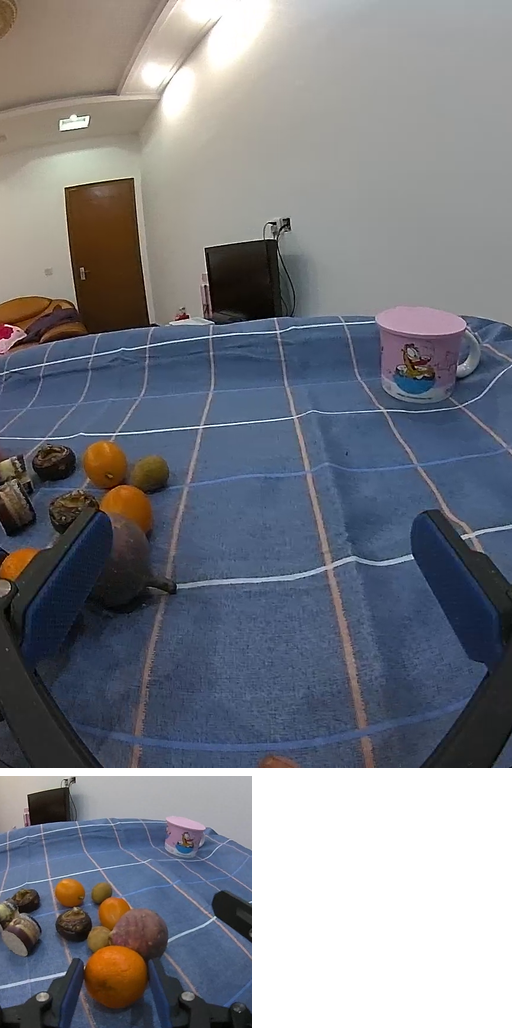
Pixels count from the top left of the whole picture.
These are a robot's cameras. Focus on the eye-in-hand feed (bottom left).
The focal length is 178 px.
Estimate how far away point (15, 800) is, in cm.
202.8
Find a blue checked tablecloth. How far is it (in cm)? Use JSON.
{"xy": [193, 940], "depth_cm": 18.1}
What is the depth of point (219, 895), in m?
0.098
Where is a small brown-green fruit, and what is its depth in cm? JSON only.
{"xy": [99, 938], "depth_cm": 15.6}
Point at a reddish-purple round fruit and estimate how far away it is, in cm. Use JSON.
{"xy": [141, 932], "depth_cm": 13.2}
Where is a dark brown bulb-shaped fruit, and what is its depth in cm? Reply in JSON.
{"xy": [74, 924], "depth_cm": 17.0}
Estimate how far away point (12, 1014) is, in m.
0.065
